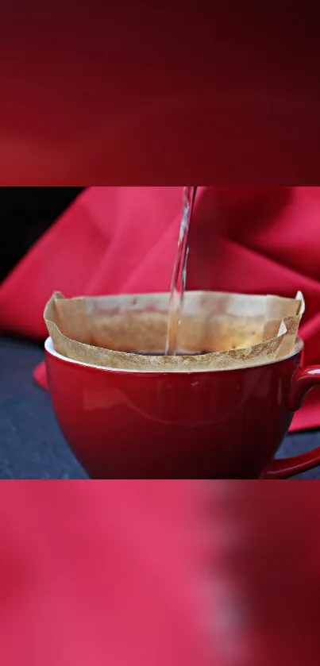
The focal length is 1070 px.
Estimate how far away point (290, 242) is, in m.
0.592
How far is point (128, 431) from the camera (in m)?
0.364
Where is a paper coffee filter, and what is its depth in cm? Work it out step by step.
Location: (198, 329)
Edge pixels: (48, 329), (296, 329)
Apparent span = 296 - 48 = 248 px
True span ≈ 10.3 cm
Depth = focal length × true span / apparent span = 1070 × 10.3 / 248 = 44.4 cm
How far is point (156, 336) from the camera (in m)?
0.454
